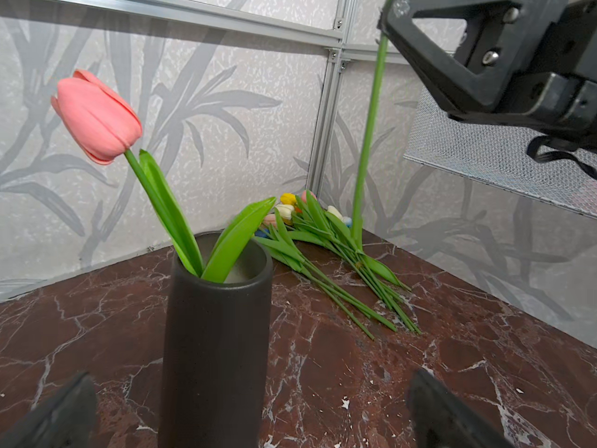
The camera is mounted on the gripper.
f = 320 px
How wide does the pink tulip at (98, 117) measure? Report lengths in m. I'd say 0.032 meters.
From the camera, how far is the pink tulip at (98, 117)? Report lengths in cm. Somewhere near 17.2 centimeters.
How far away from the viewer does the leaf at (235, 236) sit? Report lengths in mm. 202 millimeters or so.
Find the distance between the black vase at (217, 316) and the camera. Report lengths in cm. Estimated at 20.6 centimeters.
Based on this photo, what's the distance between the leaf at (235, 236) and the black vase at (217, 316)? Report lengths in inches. It comes to 2.0 inches.
